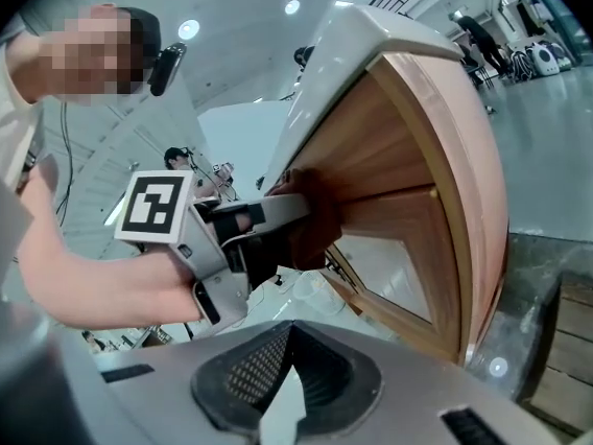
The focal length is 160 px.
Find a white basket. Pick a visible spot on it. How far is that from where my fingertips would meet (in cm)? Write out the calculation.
Where the fingertips would meet: pixel (286, 320), depth ≈ 10.7 cm
White basket: pixel (322, 293), depth ≈ 84.6 cm
Ahead = object depth − fingertip depth = 84.6 − 10.7 = 73.9 cm
Right of the fingertips ≈ 15.2 cm
Down from the fingertips ≈ 20.3 cm
Total distance = √(ahead² + right² + down²) = √(73.9² + 15.2² + 20.3²) = 78.1 cm
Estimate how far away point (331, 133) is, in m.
0.099
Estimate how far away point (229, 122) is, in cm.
306.4
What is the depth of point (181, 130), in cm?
212.6
